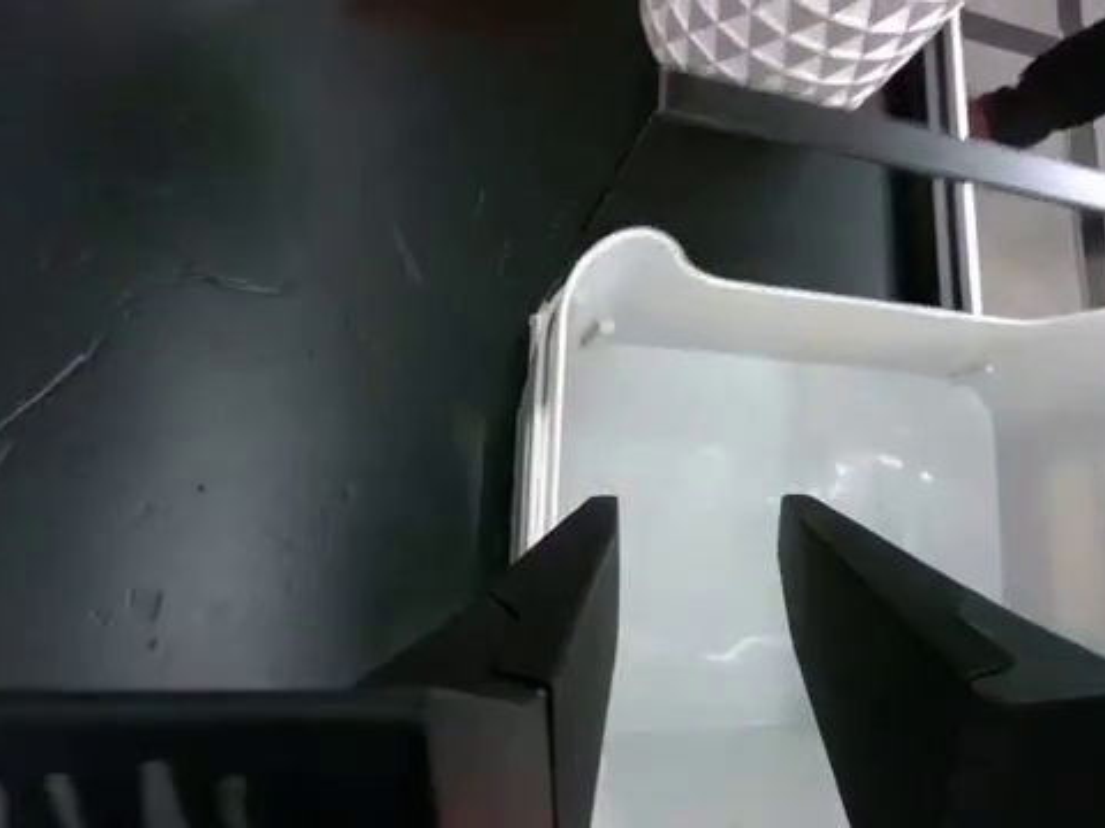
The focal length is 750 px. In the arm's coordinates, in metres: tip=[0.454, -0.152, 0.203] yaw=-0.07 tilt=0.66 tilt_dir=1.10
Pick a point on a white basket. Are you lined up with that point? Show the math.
White basket: pixel (813, 49)
Where the gripper would land if lowered straight down: (522, 576)
Error right in the picture ≈ 0.094 m
Error up in the picture ≈ 0.200 m
Picture right, in the arm's axes = (cos(yaw), sin(yaw)) = (cos(-0.07), sin(-0.07)) = (0.998, -0.070)
Picture up, in the arm's axes = (-sin(yaw), cos(yaw)) = (0.070, 0.998)
Move = error right * picture right + error up * picture up = 0.094 * (0.998, -0.070) + 0.200 * (0.070, 0.998) = (0.108, 0.193) m
Goal = tip + move = (0.454, -0.152) + (0.108, 0.193) = (0.562, 0.041) m
Length of the move = sqrt(0.108^2 + 0.193^2) = 0.221 m
Lined up (within 0.02 m)? 0.221 >= 0.02, so no
